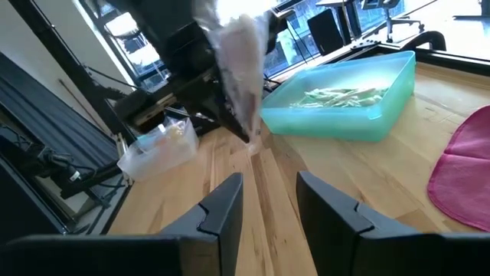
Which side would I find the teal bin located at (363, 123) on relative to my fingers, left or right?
Right.
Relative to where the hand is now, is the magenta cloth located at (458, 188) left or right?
Right.
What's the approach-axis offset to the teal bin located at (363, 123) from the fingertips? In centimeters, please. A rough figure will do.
About 25 cm.
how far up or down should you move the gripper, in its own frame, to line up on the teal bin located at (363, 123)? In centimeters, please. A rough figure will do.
5 cm down.
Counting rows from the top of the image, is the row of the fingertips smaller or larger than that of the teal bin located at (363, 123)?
Larger.
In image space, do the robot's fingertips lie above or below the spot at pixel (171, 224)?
Above.
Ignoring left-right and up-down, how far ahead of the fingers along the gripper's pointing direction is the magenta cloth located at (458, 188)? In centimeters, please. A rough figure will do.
About 13 cm.
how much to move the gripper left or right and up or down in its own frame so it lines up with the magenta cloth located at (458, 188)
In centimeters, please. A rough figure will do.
21 cm to the right, then 8 cm down.
